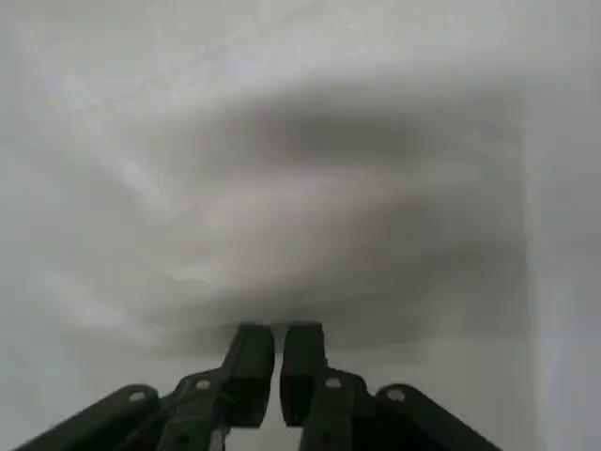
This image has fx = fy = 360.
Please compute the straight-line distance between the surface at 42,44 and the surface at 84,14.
2 centimetres
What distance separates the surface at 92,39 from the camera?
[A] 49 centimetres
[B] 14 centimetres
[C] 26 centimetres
B
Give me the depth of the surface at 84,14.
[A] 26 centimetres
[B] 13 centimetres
B
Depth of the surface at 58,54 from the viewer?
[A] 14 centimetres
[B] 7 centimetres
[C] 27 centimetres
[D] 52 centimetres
A
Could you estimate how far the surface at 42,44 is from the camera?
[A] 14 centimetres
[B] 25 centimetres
A
